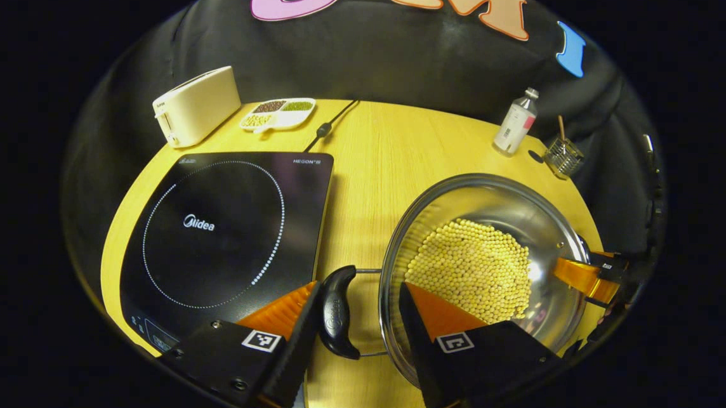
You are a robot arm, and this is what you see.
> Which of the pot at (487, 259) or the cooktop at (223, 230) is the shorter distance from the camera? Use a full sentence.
Of the two, the pot at (487, 259) and the cooktop at (223, 230), the one nearest the camera is the cooktop.
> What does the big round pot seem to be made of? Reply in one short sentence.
It seems to be made of shiny metal.
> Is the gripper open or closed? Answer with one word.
Open
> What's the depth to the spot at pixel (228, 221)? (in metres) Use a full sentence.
Seen from the camera, the spot at pixel (228, 221) lies at a depth of 0.165 meters.
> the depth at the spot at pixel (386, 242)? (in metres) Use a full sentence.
Seen from the camera, the spot at pixel (386, 242) lies at a depth of 0.216 meters.
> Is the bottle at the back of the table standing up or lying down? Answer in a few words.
Standing upright
